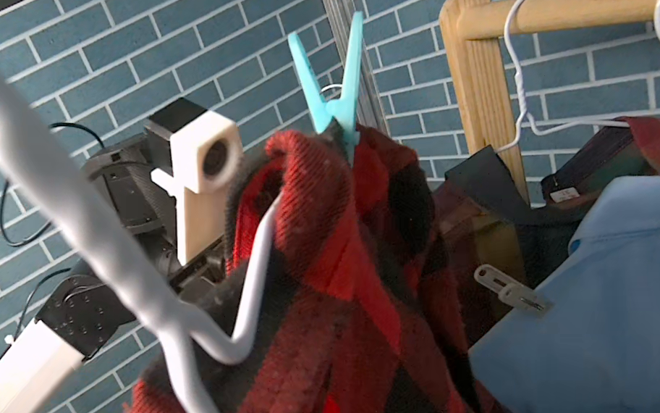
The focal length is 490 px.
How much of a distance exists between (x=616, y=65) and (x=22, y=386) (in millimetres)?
730

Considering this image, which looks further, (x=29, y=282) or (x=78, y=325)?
(x=29, y=282)

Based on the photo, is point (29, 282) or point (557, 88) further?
point (557, 88)

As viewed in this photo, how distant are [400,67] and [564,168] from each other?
427 millimetres

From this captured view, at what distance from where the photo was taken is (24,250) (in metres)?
0.65

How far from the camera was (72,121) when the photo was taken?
2.258ft

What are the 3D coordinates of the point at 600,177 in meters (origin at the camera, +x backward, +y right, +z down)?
(-0.531, 0.230, -0.016)

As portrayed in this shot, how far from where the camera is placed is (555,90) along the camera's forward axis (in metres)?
0.78

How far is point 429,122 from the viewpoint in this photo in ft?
3.10

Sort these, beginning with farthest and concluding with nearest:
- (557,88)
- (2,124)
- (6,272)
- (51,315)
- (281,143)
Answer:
(557,88), (6,272), (51,315), (281,143), (2,124)

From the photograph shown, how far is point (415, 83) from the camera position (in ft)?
3.05

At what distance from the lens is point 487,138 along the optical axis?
23.74 inches

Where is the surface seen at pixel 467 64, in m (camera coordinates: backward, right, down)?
(-0.577, 0.126, -0.126)

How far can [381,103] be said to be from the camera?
3.272ft

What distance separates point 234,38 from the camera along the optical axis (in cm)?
84.0

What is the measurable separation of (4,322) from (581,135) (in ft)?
2.79

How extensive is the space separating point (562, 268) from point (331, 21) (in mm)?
676

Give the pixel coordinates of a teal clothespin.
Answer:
[333, 90]
